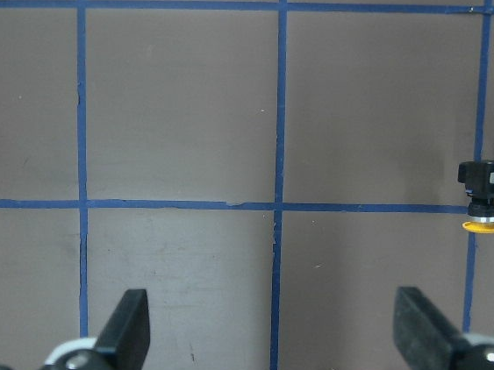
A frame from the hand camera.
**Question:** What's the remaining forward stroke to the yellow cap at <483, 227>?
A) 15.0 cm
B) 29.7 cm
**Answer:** B

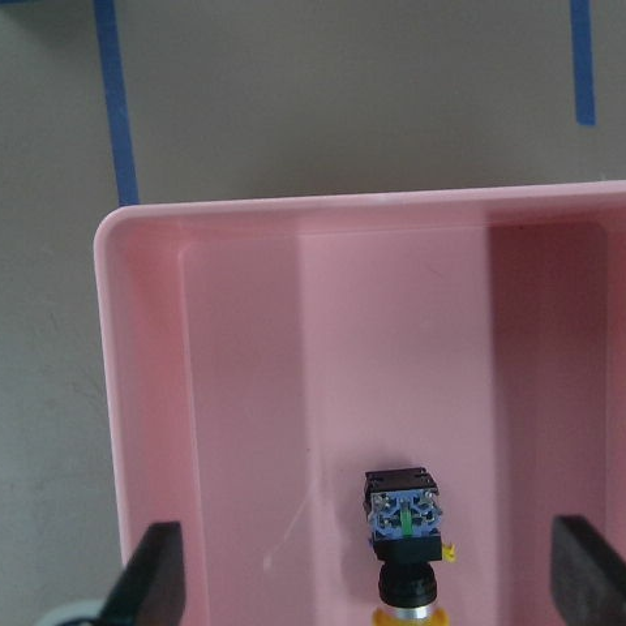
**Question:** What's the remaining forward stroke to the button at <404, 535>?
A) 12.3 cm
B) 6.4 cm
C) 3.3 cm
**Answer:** A

